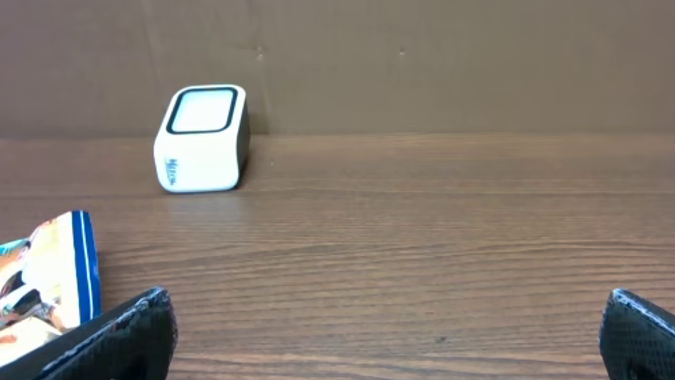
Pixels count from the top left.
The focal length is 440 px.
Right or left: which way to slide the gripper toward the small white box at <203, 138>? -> Confirmed: left.
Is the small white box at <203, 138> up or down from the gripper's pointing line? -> Go down.
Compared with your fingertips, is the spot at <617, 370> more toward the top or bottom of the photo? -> The spot at <617, 370> is nearer the bottom of the photo than the fingertips.
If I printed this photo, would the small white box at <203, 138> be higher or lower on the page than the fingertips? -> The small white box at <203, 138> is higher in the photo.
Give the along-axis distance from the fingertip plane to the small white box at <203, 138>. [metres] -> The small white box at <203, 138>: 0.373 m.
